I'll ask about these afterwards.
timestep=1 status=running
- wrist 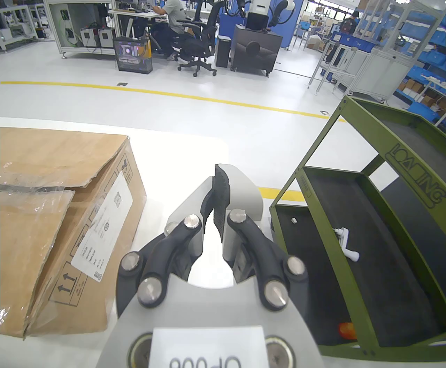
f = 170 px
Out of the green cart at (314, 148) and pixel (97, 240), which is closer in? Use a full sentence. The nearer to the camera, of the green cart at (314, 148) and pixel (97, 240), is pixel (97, 240).
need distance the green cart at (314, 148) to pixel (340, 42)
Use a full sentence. From the green cart at (314, 148) to pixel (340, 42) it is 2914 millimetres.
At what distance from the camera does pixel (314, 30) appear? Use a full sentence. The distance from the camera to pixel (314, 30) comes out to 4923 millimetres.
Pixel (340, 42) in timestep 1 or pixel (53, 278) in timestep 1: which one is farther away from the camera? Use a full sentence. Comparing pixel (53, 278) in timestep 1 and pixel (340, 42) in timestep 1, the more distant object is pixel (340, 42) in timestep 1.
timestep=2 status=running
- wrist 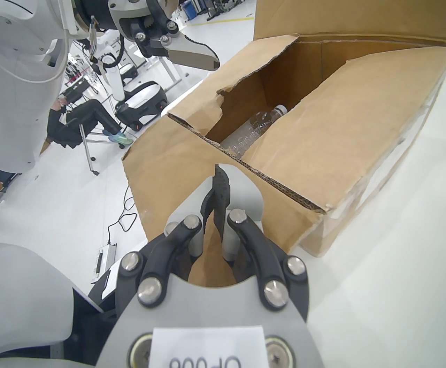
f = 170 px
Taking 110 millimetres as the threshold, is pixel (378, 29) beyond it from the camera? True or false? true
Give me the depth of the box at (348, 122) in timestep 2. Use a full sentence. Along the camera's viewing axis, the box at (348, 122) in timestep 2 is 143 millimetres out.
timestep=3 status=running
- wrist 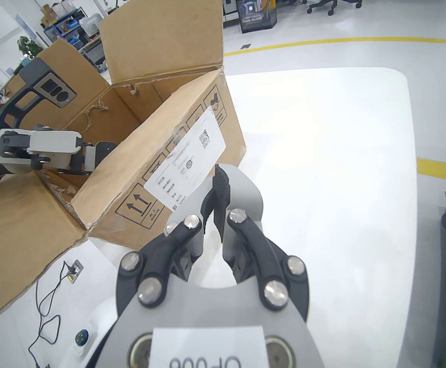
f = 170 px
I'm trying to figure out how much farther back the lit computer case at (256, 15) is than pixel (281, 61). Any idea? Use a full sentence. Seen from the camera, the lit computer case at (256, 15) lies further off than pixel (281, 61) by about 508 millimetres.
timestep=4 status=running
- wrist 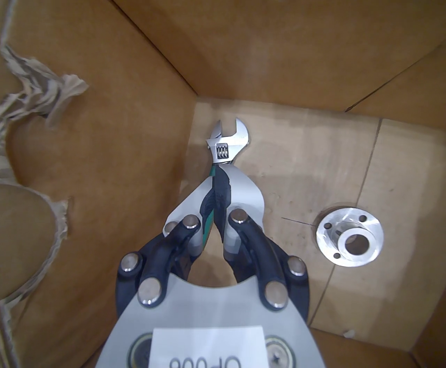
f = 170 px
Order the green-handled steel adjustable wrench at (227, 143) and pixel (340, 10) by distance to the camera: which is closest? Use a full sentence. In the comparison between the green-handled steel adjustable wrench at (227, 143) and pixel (340, 10), the closer to the camera is pixel (340, 10).
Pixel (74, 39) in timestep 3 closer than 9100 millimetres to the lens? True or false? true
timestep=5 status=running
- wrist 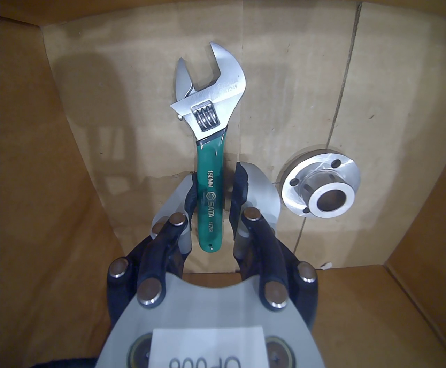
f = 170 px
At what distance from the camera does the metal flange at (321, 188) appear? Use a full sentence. The distance from the camera to the metal flange at (321, 188) is 102 millimetres.
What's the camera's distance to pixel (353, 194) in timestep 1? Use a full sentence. From the look of it, pixel (353, 194) in timestep 1 is 733 millimetres from the camera.
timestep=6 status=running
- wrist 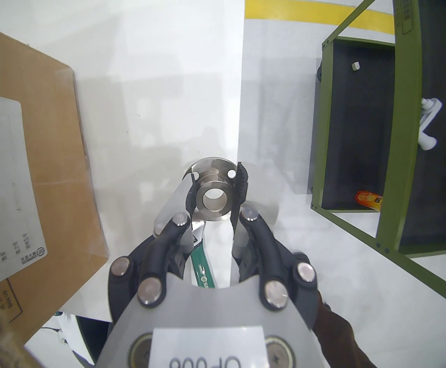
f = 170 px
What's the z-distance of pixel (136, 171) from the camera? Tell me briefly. Pixel (136, 171) lies at roughly 193 millimetres from the camera.
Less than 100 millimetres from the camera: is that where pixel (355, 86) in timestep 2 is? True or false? false
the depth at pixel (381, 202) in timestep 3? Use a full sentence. Pixel (381, 202) in timestep 3 has a depth from the camera of 204 millimetres.
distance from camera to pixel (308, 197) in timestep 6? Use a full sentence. Relative to the camera, pixel (308, 197) in timestep 6 sits at a depth of 799 millimetres.
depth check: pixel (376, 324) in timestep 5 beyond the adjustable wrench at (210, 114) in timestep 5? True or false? true
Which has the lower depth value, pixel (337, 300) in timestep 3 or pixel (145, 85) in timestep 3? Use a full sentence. Between pixel (337, 300) in timestep 3 and pixel (145, 85) in timestep 3, the lens is nearest to pixel (337, 300) in timestep 3.
